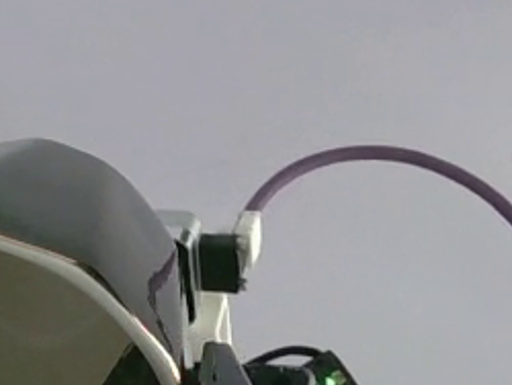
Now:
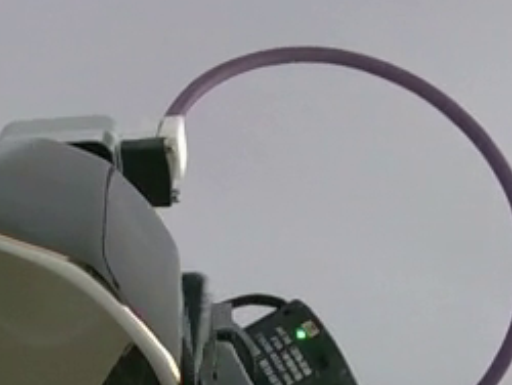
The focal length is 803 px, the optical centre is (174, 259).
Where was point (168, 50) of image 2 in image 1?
[206, 79]
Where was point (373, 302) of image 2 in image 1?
[409, 329]
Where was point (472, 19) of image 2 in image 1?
[510, 48]
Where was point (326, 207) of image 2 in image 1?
[362, 235]
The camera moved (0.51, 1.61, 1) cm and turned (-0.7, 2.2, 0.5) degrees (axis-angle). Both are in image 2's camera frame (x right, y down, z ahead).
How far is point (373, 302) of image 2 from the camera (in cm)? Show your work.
In image 1: (409, 329)
Lens distortion: small
Without the rotation = (409, 329) rotated by (0.7, -2.2, -0.5) degrees = (376, 317)
Shift in y = 317 - 302 = 15 px
Pixels from centre = 317 - 259 = 58 px
Depth = (focal length · move down - pixels from centre · move ahead) / shift = (803 · 1.61 - 58 · 1) / 15 = (1292.83 - 58) / 15 = 1234.83 / 15 = 82.3 cm
